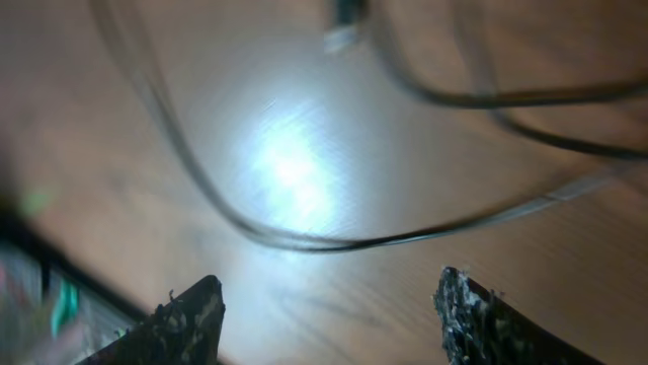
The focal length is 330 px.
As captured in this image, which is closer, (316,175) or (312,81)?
(312,81)

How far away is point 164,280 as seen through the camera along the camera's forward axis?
36.4cm

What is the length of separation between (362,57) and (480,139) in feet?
0.290

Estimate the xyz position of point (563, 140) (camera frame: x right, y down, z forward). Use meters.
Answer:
(0.140, -0.024, 0.188)

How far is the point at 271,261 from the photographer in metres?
0.300

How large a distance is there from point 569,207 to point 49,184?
0.476 meters

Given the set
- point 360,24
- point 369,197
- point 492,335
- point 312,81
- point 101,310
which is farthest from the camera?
point 101,310

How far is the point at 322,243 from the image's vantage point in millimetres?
274

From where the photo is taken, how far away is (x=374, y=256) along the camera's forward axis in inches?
10.36

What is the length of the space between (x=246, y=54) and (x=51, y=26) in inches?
6.99

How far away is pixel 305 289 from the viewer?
303 mm

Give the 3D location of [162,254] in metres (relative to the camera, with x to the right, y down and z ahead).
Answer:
(-0.168, 0.078, 0.346)

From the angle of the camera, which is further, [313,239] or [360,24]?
[313,239]

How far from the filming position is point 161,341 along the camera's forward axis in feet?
0.202

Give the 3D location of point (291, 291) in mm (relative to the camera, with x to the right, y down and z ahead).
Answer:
(-28, 104, 309)

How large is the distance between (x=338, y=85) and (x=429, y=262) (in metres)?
0.147

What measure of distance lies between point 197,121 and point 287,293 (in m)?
0.175

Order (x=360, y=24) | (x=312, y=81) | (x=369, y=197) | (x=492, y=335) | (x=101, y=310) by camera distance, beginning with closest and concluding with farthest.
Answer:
(x=492, y=335) < (x=360, y=24) < (x=312, y=81) < (x=369, y=197) < (x=101, y=310)

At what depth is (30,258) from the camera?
1.279ft

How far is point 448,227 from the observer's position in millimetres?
233

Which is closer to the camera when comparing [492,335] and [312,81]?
[492,335]

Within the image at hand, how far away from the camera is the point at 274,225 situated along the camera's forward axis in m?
0.281

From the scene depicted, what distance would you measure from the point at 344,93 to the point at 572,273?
0.195m
